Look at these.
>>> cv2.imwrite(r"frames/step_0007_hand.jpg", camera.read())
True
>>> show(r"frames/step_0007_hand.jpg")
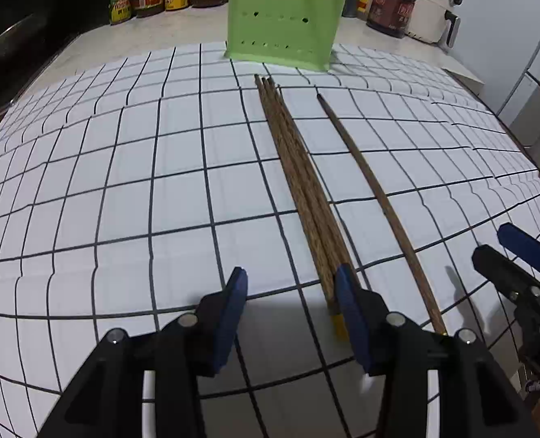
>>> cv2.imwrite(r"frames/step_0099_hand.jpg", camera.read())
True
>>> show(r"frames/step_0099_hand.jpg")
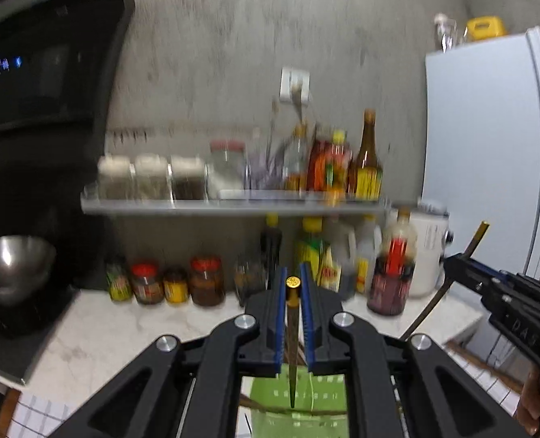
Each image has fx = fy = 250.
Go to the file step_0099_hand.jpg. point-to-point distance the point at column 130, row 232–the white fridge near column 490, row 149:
110.3cm
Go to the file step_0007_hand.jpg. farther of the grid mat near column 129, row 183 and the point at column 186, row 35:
the point at column 186, row 35
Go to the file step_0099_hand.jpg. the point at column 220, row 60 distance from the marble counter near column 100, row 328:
75.4cm
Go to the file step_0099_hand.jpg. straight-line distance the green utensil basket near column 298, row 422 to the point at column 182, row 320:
43.8cm
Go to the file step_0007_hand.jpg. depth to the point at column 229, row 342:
8.5cm
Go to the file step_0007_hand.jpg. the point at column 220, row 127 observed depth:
19.7cm
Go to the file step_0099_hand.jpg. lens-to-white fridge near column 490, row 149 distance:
53.4cm
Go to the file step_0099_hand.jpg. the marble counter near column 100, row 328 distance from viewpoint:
45.9cm
